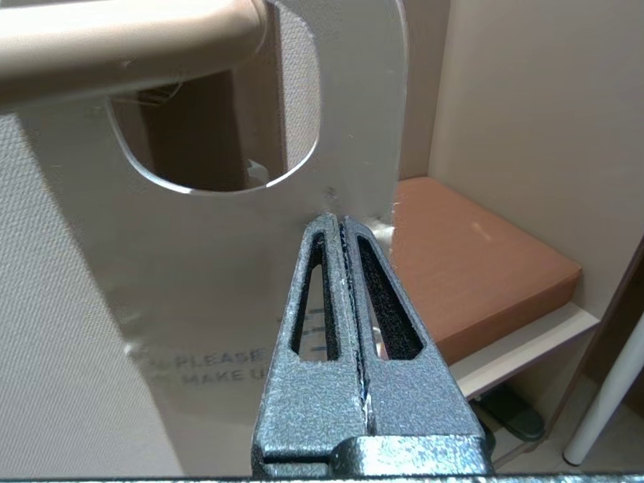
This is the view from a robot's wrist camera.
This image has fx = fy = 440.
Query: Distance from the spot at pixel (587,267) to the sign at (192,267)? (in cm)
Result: Approx. 85.0 centimetres
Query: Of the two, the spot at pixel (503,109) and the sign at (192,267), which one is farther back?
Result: The spot at pixel (503,109)
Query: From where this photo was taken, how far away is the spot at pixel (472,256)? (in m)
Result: Approx. 0.811 metres
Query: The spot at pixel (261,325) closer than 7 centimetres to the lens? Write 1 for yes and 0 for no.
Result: 0
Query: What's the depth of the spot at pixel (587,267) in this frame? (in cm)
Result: Approx. 80.1 centimetres
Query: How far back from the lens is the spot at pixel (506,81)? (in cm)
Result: Approx. 82.6 centimetres
